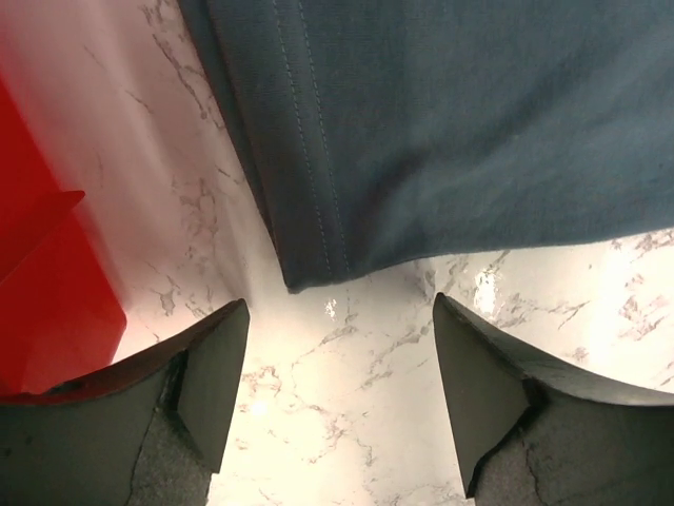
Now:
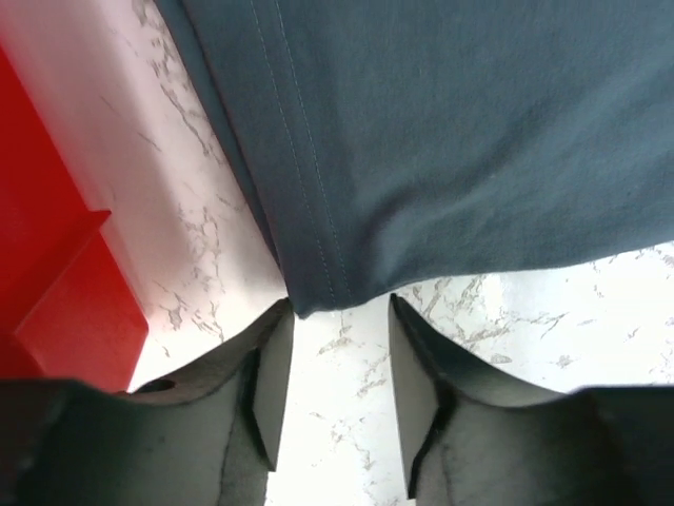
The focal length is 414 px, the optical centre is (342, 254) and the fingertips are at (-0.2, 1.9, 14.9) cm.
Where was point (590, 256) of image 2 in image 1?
[613, 233]
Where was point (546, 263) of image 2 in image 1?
[565, 239]
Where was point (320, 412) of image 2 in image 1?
[322, 406]
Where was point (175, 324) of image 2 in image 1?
[167, 309]
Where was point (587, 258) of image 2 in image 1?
[610, 235]
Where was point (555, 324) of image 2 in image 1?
[574, 314]
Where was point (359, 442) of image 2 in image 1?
[361, 437]
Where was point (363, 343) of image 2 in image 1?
[370, 332]
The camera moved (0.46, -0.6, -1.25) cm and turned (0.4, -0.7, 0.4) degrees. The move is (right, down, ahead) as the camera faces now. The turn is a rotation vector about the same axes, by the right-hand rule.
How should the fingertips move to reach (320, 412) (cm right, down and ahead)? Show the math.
Match in image 1: (322, 406)
Lens distortion: small
Corrected for the turn = (322, 406) rotated by (-0.4, 0.7, -0.4) degrees = (328, 409)
Disparity in x = 328 - 320 = 8 px, too small to triangulate
Estimated depth ≈ 20.7 cm
Right of the camera = (x - centre x) * depth / focal length = (320 - 342) * 20.7 / 414 = -1.1 cm
Down from the camera = (y - centre y) * depth / focal length = (412 - 254) * 20.7 / 414 = 7.9 cm
From the fingertips = (right, down, depth) - fingertips = (-1.1, 7.9, 20.7) - (-0.2, 1.9, 14.9) = (-0.9, 6.0, 5.8) cm
Is that point where the fingertips would close? no
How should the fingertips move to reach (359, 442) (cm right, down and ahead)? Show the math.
Match in image 1: (361, 437)
Lens distortion: small
Corrected for the turn = (361, 437) rotated by (-0.4, 0.7, -0.4) degrees = (367, 440)
Disparity in x = 367 - 359 = 8 px, too small to triangulate
Estimated depth ≈ 22.4 cm
Right of the camera = (x - centre x) * depth / focal length = (359 - 342) * 22.4 / 414 = 0.9 cm
Down from the camera = (y - centre y) * depth / focal length = (442 - 254) * 22.4 / 414 = 10.2 cm
From the fingertips = (right, down, depth) - fingertips = (0.9, 10.2, 22.4) - (-0.2, 1.9, 14.9) = (1.1, 8.3, 7.5) cm
Is that point where the fingertips would close? no
